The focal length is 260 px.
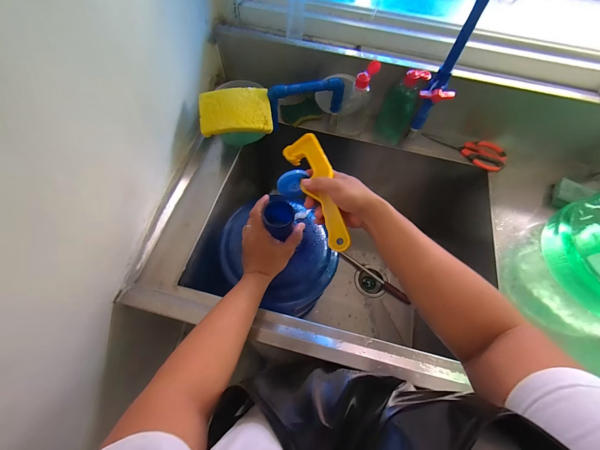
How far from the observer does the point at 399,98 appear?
60.1 cm

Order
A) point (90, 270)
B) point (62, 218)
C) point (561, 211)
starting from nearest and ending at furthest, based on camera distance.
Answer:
1. point (62, 218)
2. point (90, 270)
3. point (561, 211)

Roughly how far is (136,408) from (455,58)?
27.95 inches

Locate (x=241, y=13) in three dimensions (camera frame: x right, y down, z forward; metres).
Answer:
(-0.143, -0.514, 0.635)

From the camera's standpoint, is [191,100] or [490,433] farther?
[191,100]

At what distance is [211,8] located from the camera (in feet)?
2.04

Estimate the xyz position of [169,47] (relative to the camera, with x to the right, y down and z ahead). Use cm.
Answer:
(-25.4, -34.5, 50.7)

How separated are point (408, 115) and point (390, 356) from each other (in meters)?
0.52

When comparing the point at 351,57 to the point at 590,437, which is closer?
the point at 590,437

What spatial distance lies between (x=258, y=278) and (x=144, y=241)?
0.25 metres

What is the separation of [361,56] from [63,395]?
80.4cm

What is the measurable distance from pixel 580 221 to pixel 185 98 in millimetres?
840

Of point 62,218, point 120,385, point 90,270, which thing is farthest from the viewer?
point 120,385

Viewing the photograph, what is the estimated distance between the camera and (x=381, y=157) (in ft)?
3.94

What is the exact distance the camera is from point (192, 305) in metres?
0.46

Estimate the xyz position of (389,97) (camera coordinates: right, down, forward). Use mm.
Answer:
(218, -309, 633)

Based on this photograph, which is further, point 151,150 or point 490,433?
point 151,150

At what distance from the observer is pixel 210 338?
320 millimetres

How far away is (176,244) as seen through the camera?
516 mm

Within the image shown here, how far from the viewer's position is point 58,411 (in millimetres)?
365

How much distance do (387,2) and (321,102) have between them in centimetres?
32.5

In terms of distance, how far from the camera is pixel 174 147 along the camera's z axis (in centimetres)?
56.1

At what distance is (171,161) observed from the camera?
557 mm
